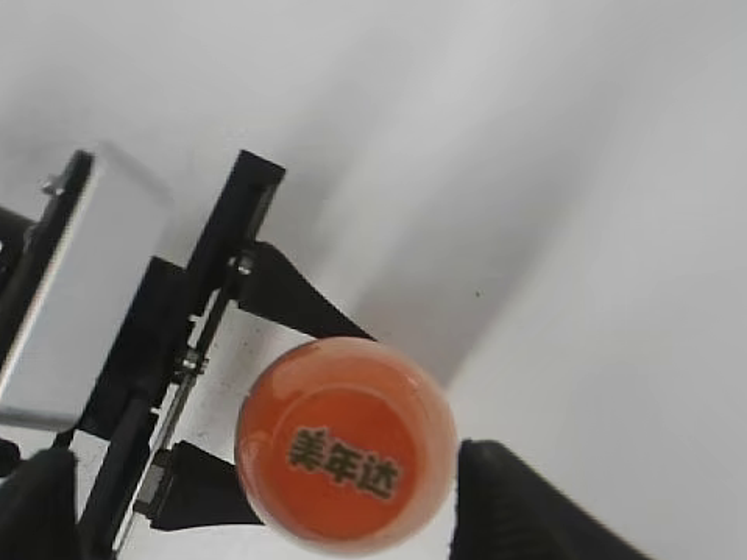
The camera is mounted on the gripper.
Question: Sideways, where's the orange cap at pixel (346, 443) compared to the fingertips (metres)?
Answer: Right by 0.016 metres

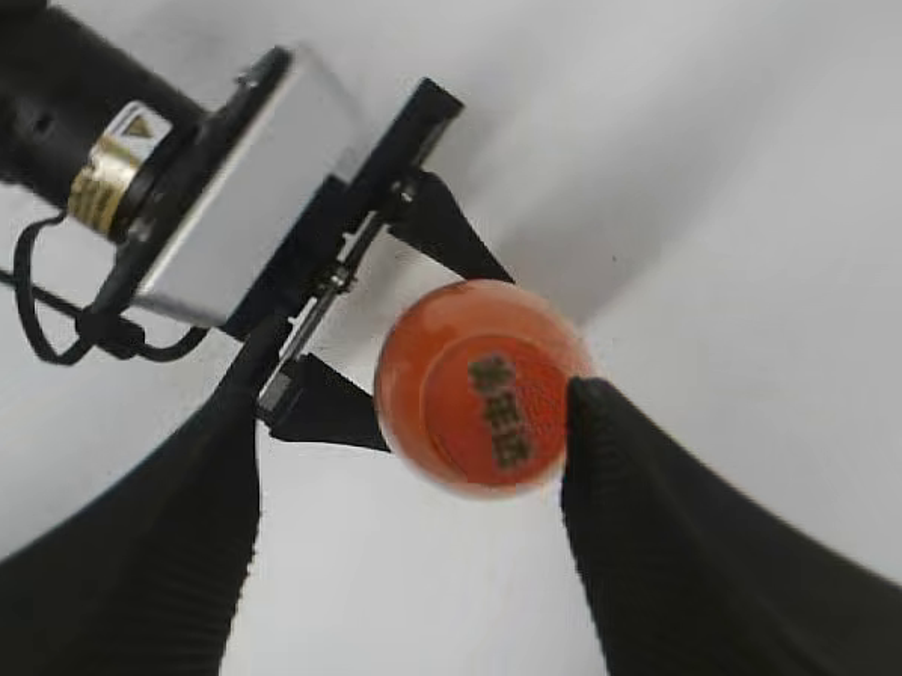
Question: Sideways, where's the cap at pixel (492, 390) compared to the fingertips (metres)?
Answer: Right by 0.016 metres

